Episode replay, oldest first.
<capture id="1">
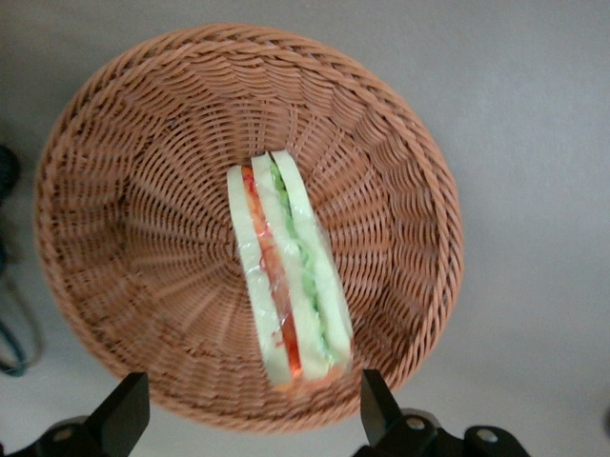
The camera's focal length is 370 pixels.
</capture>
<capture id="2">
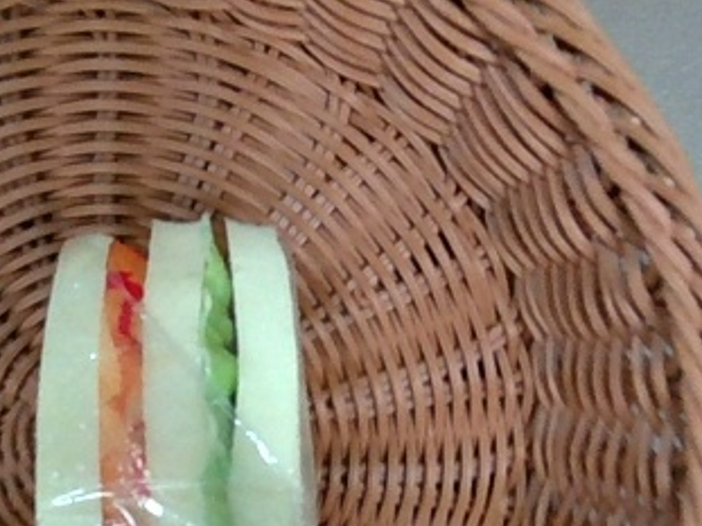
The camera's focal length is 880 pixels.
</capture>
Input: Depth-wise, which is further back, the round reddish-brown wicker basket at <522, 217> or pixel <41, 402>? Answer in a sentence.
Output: In this photo, of the round reddish-brown wicker basket at <522, 217> and pixel <41, 402>, the more distant one is the round reddish-brown wicker basket at <522, 217>.
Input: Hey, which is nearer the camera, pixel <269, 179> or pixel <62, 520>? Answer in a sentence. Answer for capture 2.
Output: For pixel <269, 179> versus pixel <62, 520>, closer to the camera is pixel <62, 520>.
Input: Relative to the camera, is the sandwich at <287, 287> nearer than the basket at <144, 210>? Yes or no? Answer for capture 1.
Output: Yes.
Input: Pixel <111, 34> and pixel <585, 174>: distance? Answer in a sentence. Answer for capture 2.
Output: Taking depth into account, pixel <111, 34> and pixel <585, 174> are 115 mm apart.
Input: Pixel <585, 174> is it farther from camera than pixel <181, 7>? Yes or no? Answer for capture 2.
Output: No.
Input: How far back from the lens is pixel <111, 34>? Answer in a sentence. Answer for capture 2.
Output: The camera is separated from pixel <111, 34> by 212 mm.
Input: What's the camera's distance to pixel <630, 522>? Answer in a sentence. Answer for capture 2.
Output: The depth of pixel <630, 522> is 196 mm.
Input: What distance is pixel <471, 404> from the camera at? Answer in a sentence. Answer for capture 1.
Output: Pixel <471, 404> is at a depth of 338 mm.
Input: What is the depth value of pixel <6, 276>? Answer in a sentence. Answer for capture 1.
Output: Pixel <6, 276> is at a depth of 334 mm.
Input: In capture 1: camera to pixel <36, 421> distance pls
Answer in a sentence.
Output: The z-distance from the camera to pixel <36, 421> is 385 mm.
